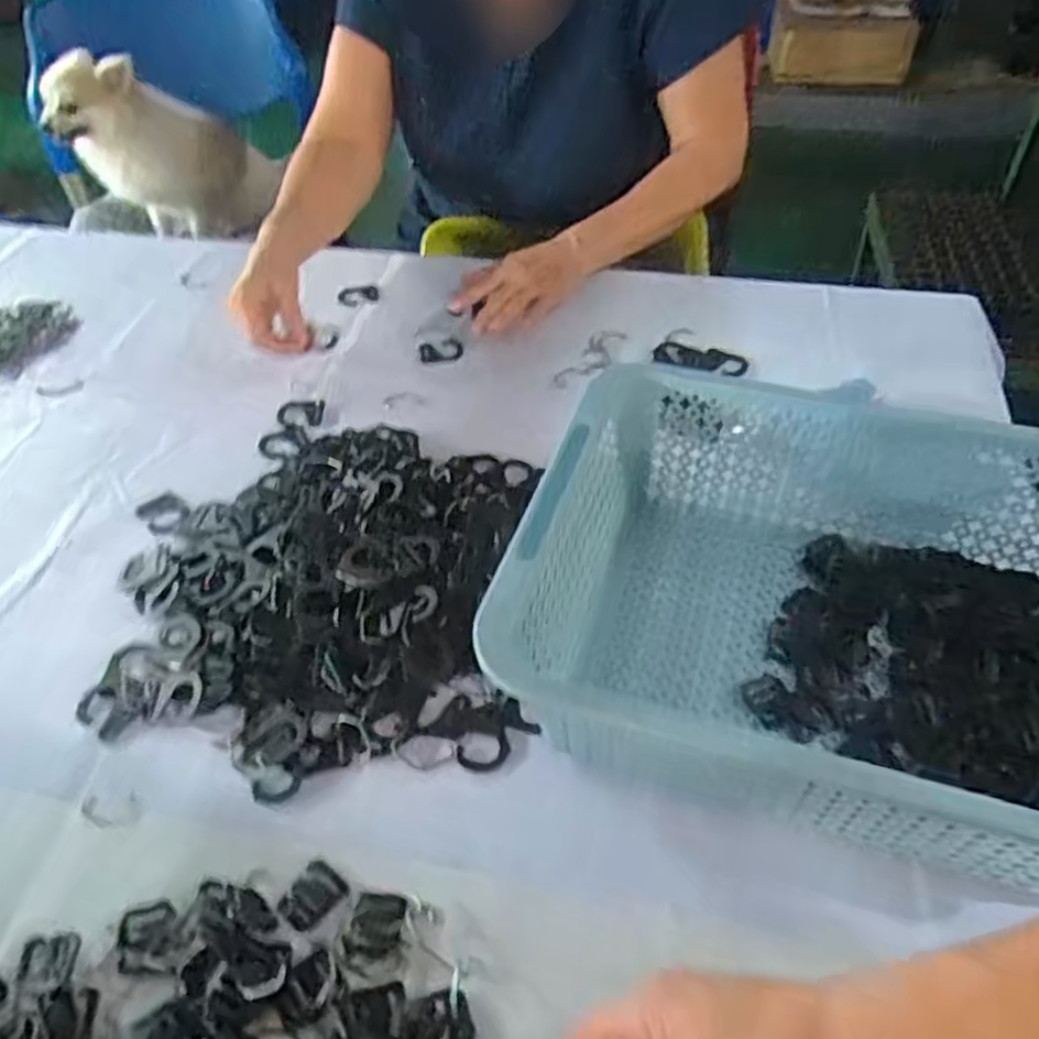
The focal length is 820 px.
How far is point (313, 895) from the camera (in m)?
0.46
